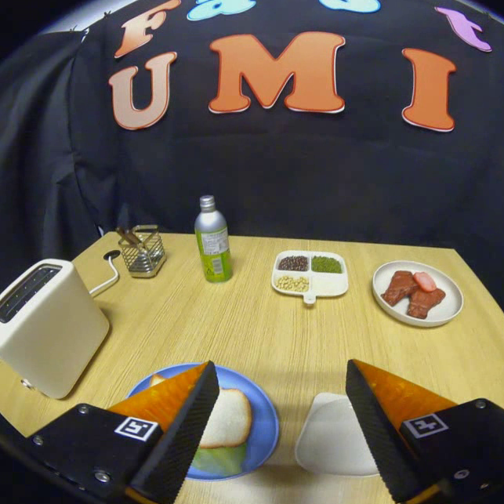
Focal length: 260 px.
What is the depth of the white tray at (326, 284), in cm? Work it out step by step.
Physical size ≈ 16.3 cm
Opposite edges: (271, 276), (347, 279)
Size in pixels = sqrt((347 - 271)^2 + (279 - 276)^2) = 76 px
Depth = focal length * physical size / size in pixels = 260 * 16.3 / 76 = 55.8 cm
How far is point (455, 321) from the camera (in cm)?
42.3
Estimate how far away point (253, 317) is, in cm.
45.6
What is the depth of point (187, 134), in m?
0.655
